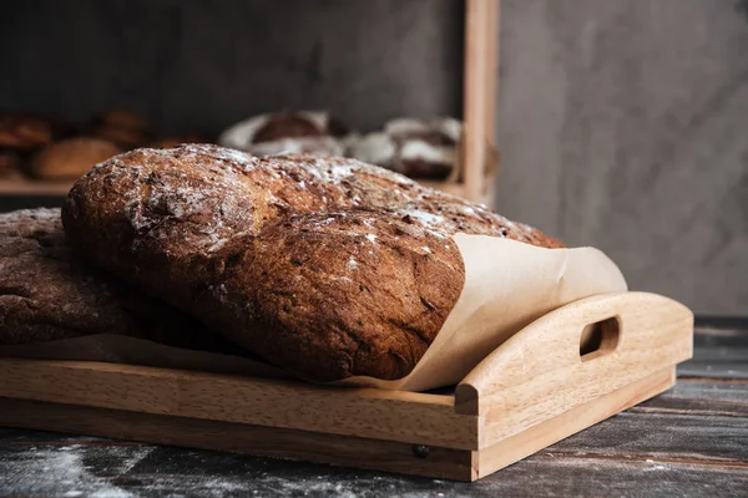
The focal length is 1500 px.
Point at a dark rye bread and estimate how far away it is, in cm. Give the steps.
Position in the image: (287, 249)
Edges: (66, 204), (560, 245)
Size in pixels = √((560 - 66)² + (245 - 204)²) = 496 px
Physical size ≈ 34.0 cm
Distance from the camera = focal length · physical size / size in pixels = 1500 · 34.0 / 496 = 102.8 cm
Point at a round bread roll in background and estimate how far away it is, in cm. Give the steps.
Position in the image: (288, 135)
Edges: (218, 137), (349, 133)
Size in pixels = √((349 - 218)² + (137 - 133)²) = 131 px
Physical size ≈ 18.8 cm
Distance from the camera = focal length · physical size / size in pixels = 1500 · 18.8 / 131 = 215.3 cm
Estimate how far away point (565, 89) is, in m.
2.372
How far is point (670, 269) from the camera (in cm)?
238.5
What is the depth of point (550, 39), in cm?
236.4
